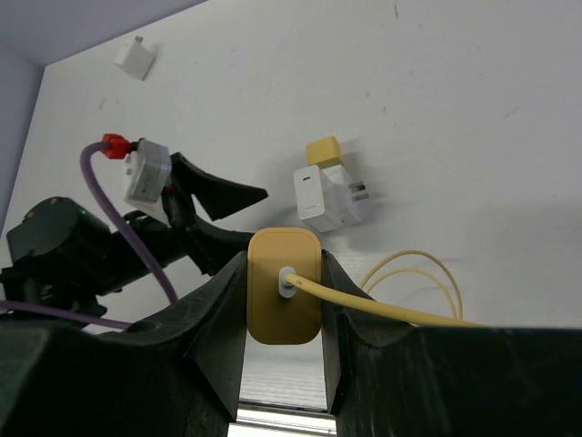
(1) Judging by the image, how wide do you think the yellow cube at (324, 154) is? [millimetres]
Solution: Maybe 42 millimetres.
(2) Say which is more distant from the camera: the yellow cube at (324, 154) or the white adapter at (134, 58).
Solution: It's the white adapter.
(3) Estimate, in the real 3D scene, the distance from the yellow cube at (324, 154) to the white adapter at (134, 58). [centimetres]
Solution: They're about 47.8 centimetres apart.
